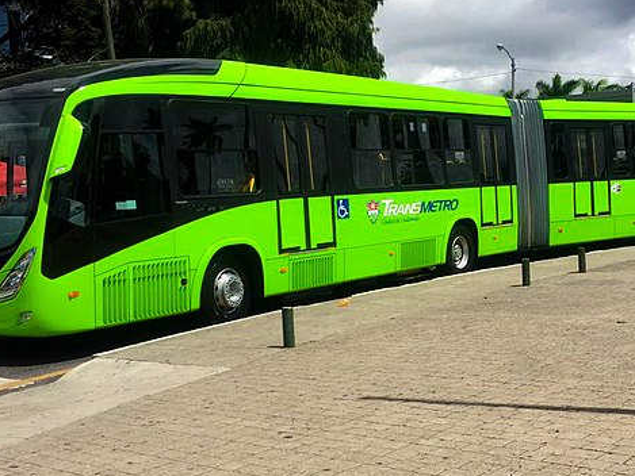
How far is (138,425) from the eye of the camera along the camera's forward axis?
7143mm

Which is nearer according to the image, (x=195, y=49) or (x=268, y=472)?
(x=268, y=472)

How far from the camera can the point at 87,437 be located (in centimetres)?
693

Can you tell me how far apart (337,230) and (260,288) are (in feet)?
6.22

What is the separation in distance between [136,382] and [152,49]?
912 inches

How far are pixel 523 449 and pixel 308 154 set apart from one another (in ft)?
27.8

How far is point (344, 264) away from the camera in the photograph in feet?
45.8

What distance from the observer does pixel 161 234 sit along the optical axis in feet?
36.5

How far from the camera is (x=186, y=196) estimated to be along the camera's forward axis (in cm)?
1152

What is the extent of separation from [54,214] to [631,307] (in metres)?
7.01

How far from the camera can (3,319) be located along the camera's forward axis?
1013 centimetres

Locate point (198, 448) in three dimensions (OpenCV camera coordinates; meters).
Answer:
(-0.83, 1.48, 6.29)

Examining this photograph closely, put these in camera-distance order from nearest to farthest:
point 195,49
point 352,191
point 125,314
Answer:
point 125,314, point 352,191, point 195,49

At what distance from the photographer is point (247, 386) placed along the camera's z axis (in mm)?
8185

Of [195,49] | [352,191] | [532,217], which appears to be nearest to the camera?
[352,191]

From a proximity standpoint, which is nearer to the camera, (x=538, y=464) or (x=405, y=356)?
(x=538, y=464)

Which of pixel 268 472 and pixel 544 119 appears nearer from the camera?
pixel 268 472

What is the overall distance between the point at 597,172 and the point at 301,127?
9225 mm

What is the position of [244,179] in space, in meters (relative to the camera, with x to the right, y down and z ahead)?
(-1.00, -0.81, 12.40)

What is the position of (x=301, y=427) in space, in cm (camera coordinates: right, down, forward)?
(-12, 141, 657)

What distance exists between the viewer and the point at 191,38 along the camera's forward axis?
28.9 meters

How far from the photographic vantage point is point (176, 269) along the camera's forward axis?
37.1 feet

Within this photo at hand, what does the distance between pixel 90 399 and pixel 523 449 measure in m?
4.42
